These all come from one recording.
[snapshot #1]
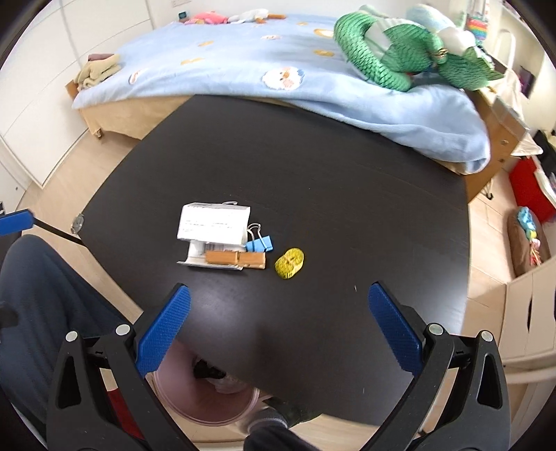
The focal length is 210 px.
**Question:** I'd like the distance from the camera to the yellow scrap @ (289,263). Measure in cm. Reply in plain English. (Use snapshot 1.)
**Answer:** It's about 20.1 cm away.

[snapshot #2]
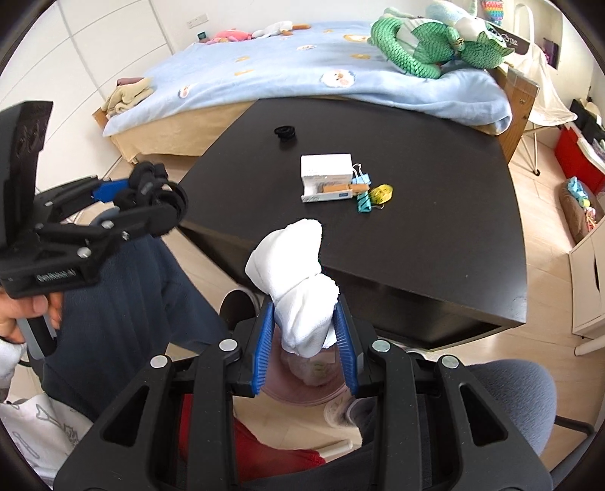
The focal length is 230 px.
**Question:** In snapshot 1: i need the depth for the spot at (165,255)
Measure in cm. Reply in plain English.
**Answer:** That's 22.3 cm.

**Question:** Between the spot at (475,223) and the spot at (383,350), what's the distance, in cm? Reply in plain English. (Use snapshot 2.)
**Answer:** Around 27.5 cm, point to point.

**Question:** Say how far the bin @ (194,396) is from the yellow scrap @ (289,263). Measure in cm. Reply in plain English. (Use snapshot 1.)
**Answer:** Estimated: 42.2 cm.

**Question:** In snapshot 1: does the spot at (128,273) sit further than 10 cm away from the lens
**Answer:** yep

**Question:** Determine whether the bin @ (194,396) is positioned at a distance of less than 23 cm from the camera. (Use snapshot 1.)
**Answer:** nope

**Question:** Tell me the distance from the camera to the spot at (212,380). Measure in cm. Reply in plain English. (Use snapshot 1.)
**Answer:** Roughly 42.8 cm.

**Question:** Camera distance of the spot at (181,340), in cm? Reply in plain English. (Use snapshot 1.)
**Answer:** About 17.7 cm.

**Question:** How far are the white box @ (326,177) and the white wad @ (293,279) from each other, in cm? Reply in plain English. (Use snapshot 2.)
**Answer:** 20.5 cm

